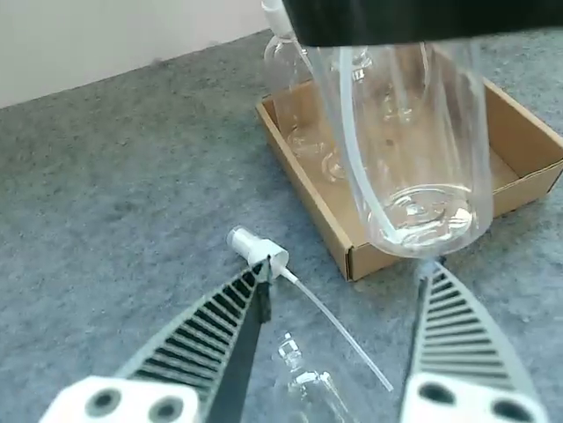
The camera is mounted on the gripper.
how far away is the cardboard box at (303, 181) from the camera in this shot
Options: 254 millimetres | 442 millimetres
254 millimetres
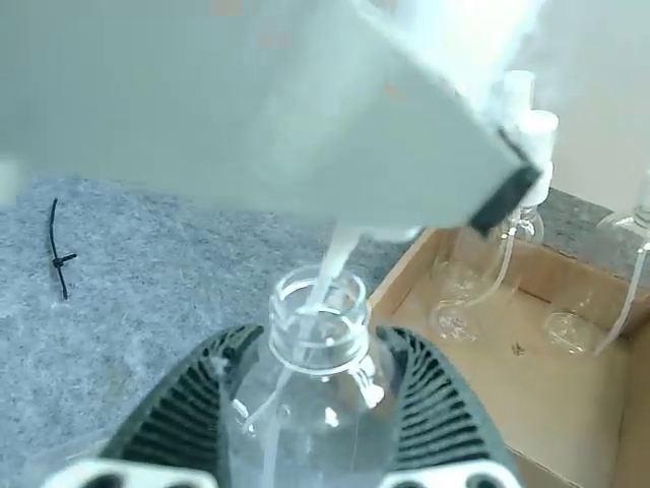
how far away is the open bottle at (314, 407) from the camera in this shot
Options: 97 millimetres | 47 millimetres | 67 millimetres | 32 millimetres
97 millimetres
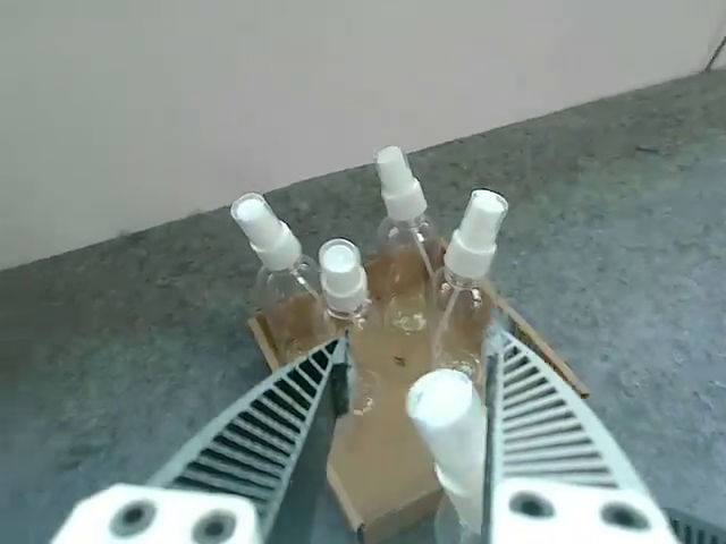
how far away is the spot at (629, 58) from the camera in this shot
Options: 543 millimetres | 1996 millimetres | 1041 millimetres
543 millimetres
